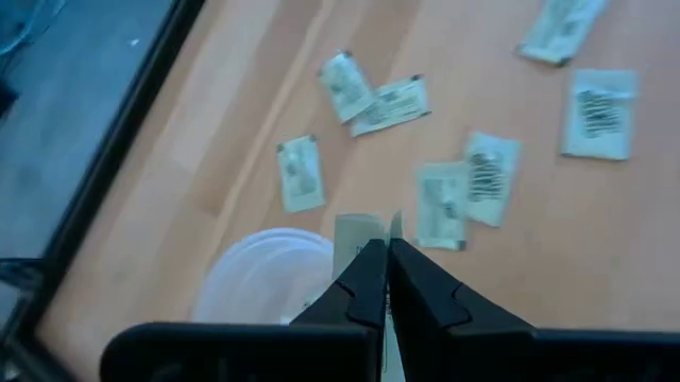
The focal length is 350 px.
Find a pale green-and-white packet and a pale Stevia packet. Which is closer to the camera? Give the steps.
Pale green-and-white packet: at (295, 152), depth ≈ 29.1 cm
Pale Stevia packet: at (602, 91), depth ≈ 22.4 cm
Compare the depths: 22.4 < 29.1
Closer: pale Stevia packet
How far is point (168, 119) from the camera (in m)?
0.353
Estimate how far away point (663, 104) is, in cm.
21.1
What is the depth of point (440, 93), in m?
0.261
